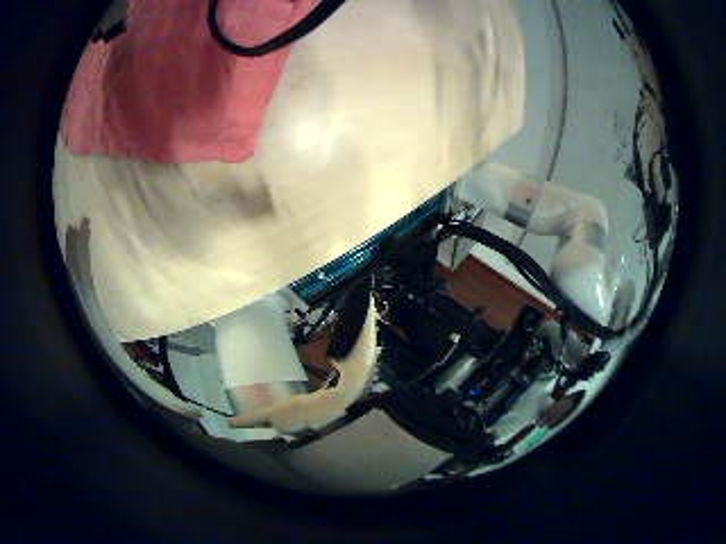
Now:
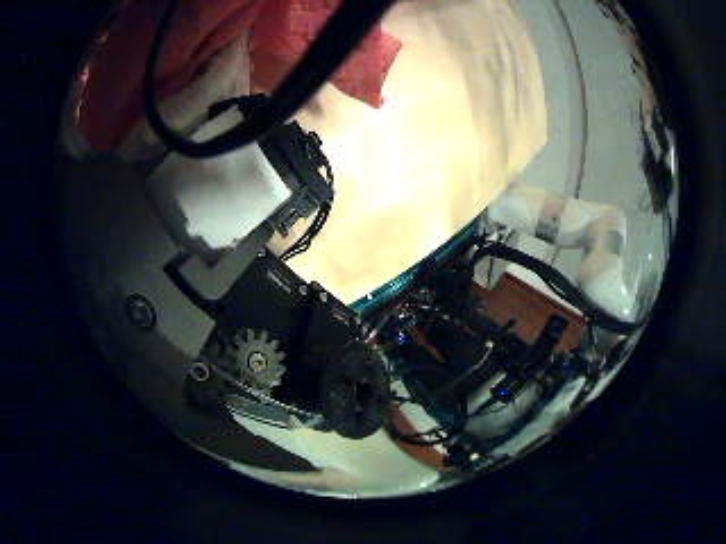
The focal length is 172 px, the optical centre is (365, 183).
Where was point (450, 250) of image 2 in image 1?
[412, 226]
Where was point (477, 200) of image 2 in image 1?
[443, 172]
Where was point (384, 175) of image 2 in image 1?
[327, 122]
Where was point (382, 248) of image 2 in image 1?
[325, 215]
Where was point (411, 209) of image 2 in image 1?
[363, 170]
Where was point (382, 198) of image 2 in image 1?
[323, 151]
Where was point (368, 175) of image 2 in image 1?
[305, 119]
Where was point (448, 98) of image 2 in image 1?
[416, 47]
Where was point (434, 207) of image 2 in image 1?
[392, 171]
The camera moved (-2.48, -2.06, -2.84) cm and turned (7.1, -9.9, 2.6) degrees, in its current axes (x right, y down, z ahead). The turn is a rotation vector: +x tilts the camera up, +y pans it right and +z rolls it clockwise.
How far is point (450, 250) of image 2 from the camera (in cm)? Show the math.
Same point in image 1: (412, 226)
Lens distortion: too large to triangulate
Estimated depth ≈ 32.0 cm
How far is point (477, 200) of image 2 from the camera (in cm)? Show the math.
Same point in image 1: (443, 172)
Lens distortion: too large to triangulate
Estimated depth ≈ 22.9 cm
